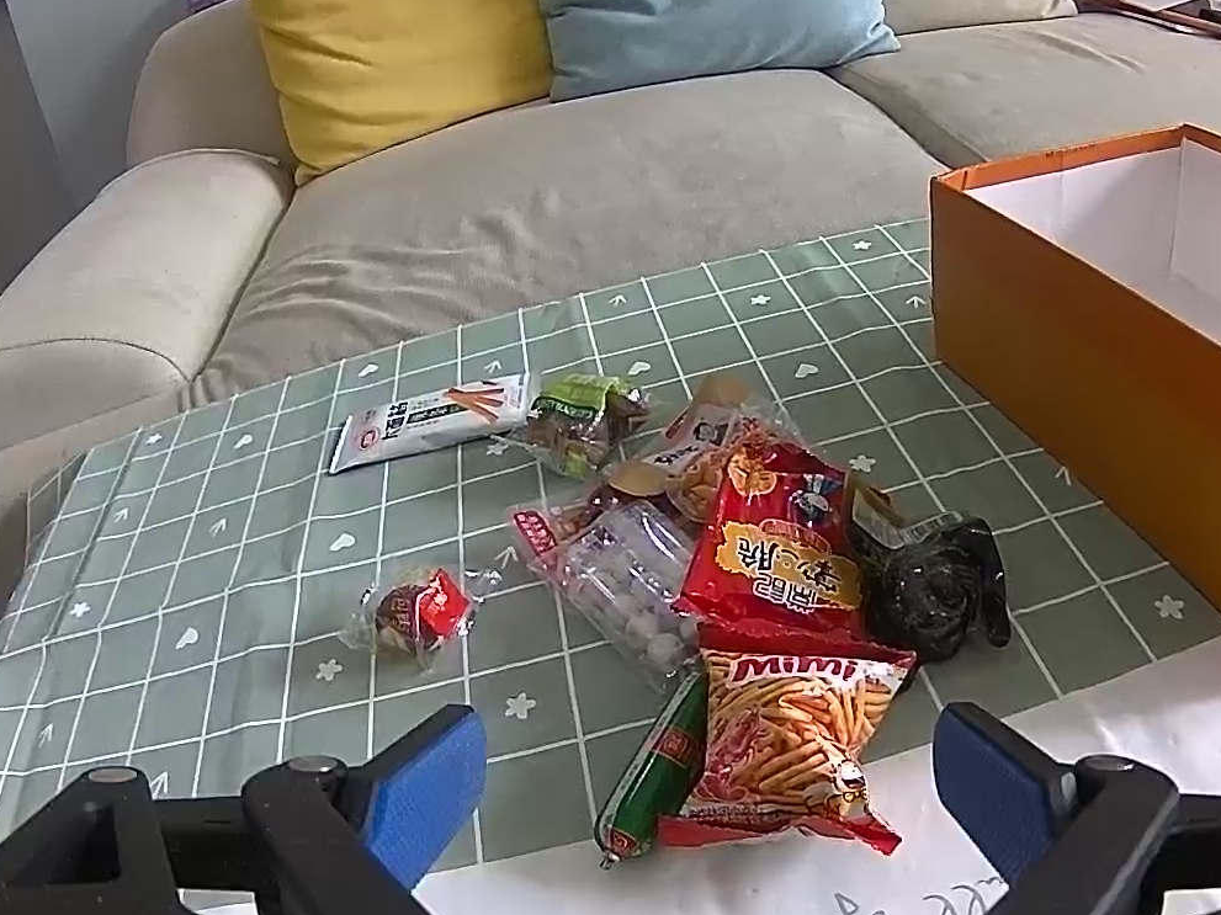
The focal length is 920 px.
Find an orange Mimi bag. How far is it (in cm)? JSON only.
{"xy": [787, 739], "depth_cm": 28.9}
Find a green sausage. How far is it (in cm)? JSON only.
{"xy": [661, 766], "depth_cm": 32.1}
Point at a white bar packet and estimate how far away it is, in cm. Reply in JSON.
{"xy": [434, 425], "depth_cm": 54.3}
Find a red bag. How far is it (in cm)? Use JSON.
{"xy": [776, 548], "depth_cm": 37.6}
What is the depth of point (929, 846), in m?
0.303
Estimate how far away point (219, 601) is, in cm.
45.9
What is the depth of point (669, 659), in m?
0.376
